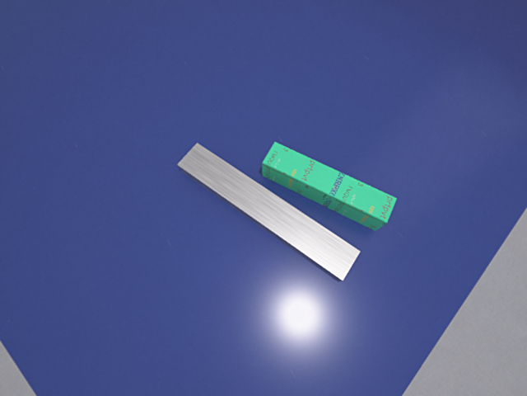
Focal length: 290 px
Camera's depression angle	70°
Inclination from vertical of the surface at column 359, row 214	0°
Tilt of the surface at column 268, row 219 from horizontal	0°
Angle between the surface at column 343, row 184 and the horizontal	0°
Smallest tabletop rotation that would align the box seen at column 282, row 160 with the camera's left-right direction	28°
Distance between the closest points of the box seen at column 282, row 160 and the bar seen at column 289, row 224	1.5 cm
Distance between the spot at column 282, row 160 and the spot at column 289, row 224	6.3 cm
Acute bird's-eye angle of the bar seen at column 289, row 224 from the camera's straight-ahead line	53°
